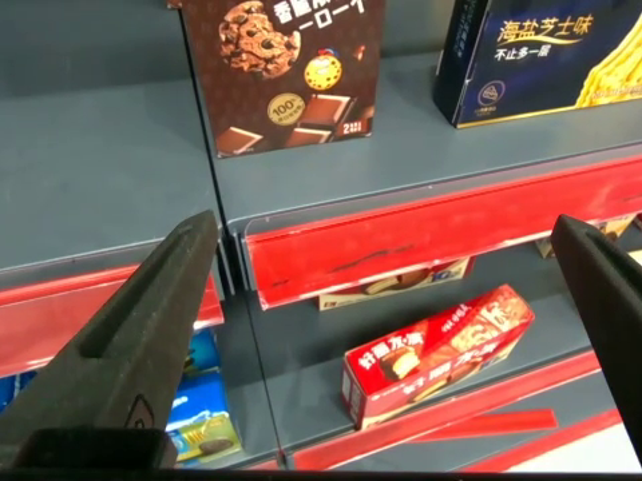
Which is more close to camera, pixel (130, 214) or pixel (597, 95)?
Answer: Pixel (130, 214).
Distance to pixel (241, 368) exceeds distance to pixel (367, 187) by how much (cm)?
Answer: 35.3 centimeters.
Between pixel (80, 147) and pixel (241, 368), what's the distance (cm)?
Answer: 39.2 centimeters.
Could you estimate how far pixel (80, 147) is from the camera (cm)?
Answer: 23.1 centimeters.
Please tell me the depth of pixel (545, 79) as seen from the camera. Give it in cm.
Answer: 22.6 centimeters.
